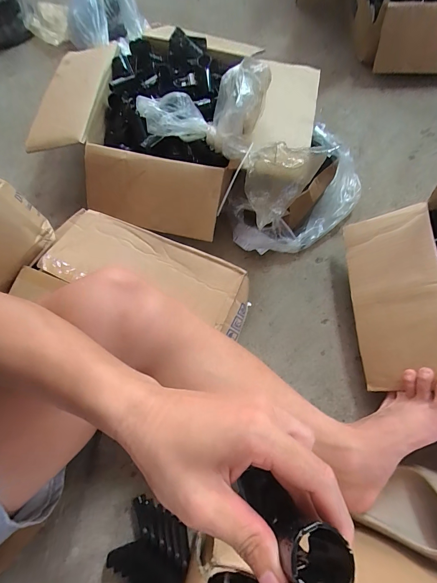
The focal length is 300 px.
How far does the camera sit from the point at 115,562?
1.379 feet

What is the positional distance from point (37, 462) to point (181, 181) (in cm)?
46.4

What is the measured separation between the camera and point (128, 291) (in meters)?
0.333

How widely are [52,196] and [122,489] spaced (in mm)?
675

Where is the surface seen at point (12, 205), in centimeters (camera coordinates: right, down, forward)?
(-30.7, -12.8, 45.2)

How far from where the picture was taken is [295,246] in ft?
1.988

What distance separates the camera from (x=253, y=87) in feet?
1.584

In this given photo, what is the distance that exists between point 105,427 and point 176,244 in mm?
344

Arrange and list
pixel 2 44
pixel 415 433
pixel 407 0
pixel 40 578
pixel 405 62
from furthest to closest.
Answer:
1. pixel 2 44
2. pixel 405 62
3. pixel 407 0
4. pixel 40 578
5. pixel 415 433

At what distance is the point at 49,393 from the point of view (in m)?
0.234

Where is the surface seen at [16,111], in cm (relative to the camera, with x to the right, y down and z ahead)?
(-55.1, -49.2, 83.0)

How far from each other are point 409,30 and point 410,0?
0.053 m

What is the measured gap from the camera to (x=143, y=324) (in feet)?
1.097

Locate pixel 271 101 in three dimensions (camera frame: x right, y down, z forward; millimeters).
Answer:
(86, -311, 496)

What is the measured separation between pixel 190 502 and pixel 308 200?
540 mm

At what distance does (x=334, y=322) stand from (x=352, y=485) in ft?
0.870

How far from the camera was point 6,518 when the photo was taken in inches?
14.55

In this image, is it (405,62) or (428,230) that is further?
(405,62)

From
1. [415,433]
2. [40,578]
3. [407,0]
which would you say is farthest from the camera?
[407,0]

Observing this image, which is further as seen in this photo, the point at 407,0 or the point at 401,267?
the point at 407,0

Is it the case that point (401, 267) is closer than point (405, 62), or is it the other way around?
point (401, 267)

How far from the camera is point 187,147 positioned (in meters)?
0.580

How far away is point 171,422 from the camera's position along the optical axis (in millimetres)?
189
